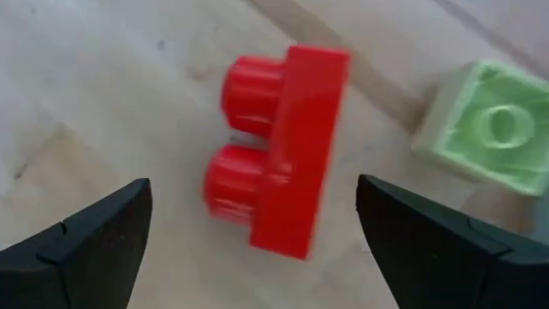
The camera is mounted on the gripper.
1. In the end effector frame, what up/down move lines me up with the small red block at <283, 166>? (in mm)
13 millimetres up relative to the gripper axis.
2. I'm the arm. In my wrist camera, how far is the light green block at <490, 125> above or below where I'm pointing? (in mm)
I'd say 24 millimetres up.
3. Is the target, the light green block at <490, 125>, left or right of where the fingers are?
Easy: right.
